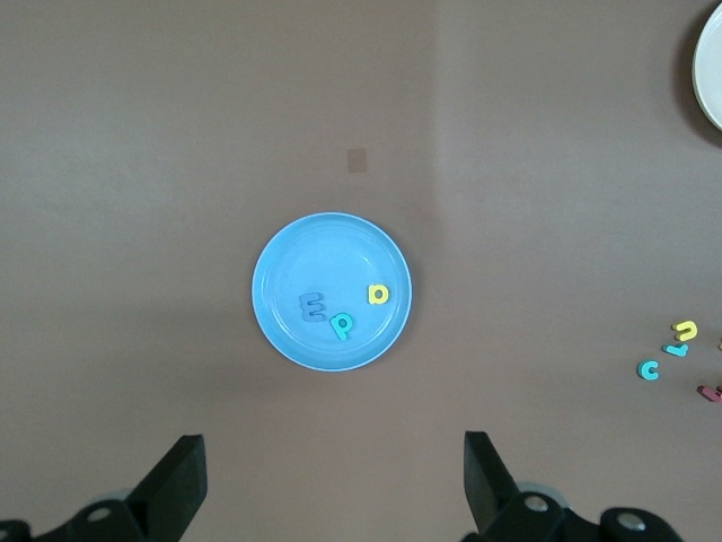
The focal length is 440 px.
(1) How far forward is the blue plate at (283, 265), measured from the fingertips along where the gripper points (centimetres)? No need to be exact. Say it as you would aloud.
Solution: Thirty-nine centimetres
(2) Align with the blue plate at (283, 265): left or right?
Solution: Left
